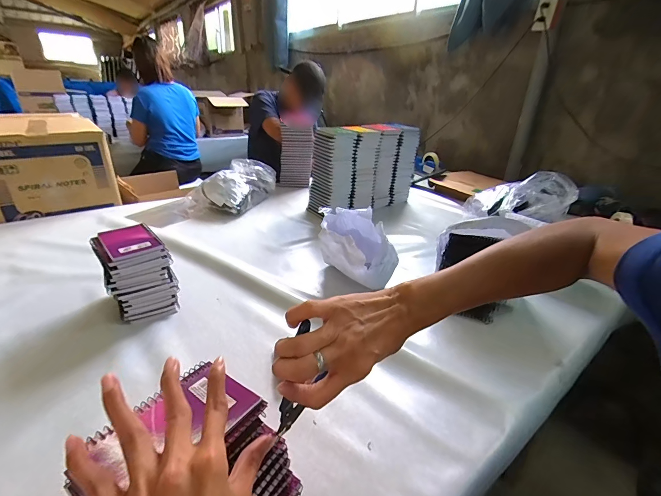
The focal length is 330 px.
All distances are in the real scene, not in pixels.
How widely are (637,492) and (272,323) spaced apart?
1462 mm

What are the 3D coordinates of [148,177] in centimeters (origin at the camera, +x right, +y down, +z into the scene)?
(-86.1, -33.3, 157.2)

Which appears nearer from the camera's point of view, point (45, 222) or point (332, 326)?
point (332, 326)

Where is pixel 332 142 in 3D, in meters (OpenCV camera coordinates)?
(0.008, -0.345, 1.086)

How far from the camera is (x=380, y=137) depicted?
1167mm

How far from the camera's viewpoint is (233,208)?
3.694ft

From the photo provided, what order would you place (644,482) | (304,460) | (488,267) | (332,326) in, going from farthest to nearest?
(644,482) > (304,460) > (488,267) > (332,326)

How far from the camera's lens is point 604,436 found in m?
1.437

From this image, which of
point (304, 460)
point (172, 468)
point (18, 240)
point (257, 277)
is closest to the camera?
point (172, 468)

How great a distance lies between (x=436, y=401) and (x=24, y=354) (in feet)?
2.171

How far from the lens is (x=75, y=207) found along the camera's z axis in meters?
1.127

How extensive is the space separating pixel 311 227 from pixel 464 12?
130.9 centimetres

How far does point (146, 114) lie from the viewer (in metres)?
2.035

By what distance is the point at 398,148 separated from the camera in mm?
1252

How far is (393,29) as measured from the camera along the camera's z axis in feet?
7.283

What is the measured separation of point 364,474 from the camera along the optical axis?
393mm

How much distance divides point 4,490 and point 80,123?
53.87 inches

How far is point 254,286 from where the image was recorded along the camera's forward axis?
748 millimetres

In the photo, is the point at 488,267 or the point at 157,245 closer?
the point at 488,267

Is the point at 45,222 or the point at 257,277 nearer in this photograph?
the point at 257,277

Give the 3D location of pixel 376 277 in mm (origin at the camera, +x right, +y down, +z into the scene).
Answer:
(100, 65, 719)

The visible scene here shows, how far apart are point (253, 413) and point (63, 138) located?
1173mm

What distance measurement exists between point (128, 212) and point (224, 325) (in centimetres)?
75.3
